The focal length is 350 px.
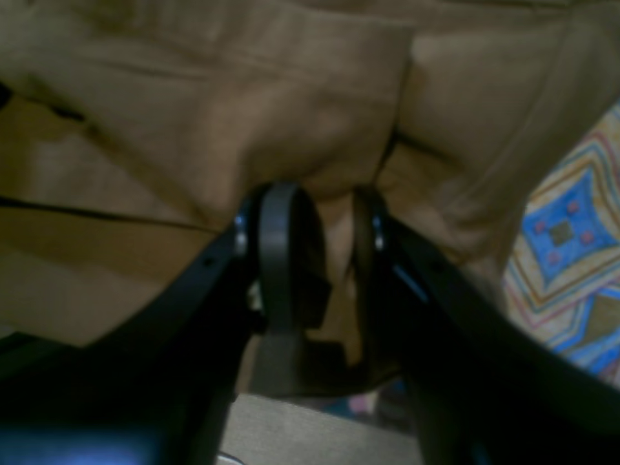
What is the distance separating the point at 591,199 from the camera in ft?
0.408

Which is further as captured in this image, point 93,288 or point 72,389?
point 93,288

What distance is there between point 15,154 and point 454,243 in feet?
0.473

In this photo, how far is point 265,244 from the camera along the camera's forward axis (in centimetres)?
8.8

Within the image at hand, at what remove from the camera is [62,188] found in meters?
0.118

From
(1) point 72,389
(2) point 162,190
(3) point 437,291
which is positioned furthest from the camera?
(2) point 162,190

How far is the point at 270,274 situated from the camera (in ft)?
0.291

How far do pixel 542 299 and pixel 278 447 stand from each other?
899 mm

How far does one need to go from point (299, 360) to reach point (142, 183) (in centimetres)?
7.6

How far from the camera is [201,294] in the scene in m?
0.072

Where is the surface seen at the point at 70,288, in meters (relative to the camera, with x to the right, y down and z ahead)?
(-0.081, 0.019, 0.122)

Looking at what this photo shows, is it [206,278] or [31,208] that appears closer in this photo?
[206,278]

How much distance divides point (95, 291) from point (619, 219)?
0.610ft

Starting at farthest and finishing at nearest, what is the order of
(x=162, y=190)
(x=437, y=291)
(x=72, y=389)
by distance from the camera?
1. (x=162, y=190)
2. (x=437, y=291)
3. (x=72, y=389)

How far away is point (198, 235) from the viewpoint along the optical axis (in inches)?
4.62

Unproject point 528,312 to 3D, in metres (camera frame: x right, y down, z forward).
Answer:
(0.081, 0.030, 0.129)

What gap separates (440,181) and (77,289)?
0.123 metres

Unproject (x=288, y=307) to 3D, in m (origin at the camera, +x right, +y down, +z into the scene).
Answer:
(-0.006, 0.019, 0.092)

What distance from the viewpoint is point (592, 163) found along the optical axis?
12.4 cm

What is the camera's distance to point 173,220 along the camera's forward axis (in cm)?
11.7

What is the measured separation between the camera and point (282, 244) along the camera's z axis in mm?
87

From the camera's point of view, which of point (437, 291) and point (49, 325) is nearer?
point (437, 291)

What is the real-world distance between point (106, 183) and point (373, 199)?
0.284 feet
